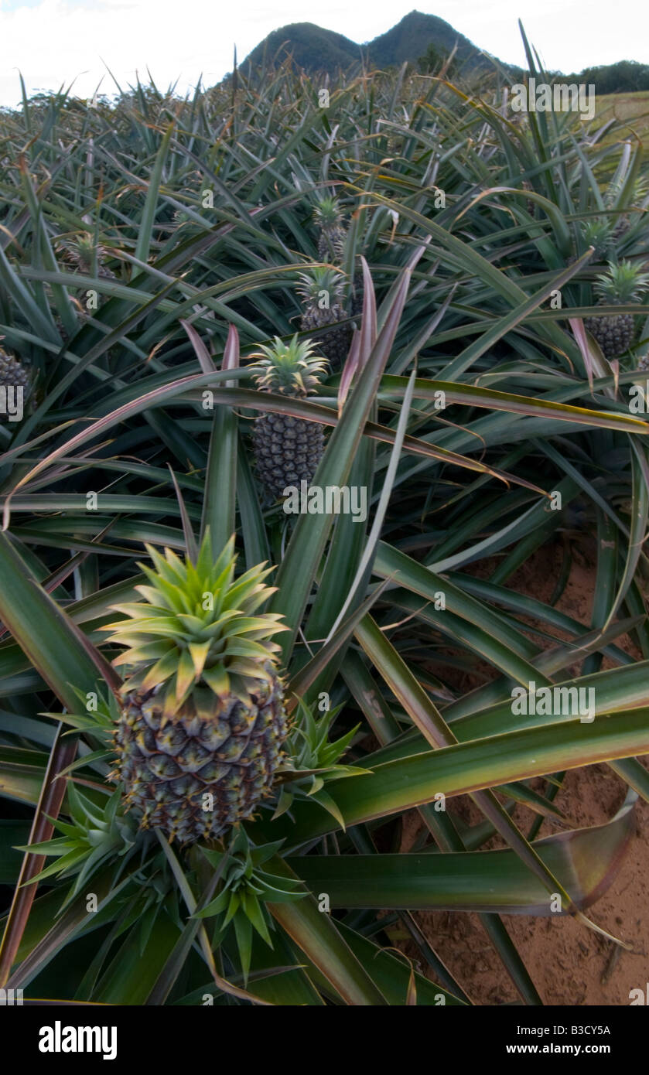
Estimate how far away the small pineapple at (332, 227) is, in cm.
256.1
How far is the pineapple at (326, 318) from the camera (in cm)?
210.4
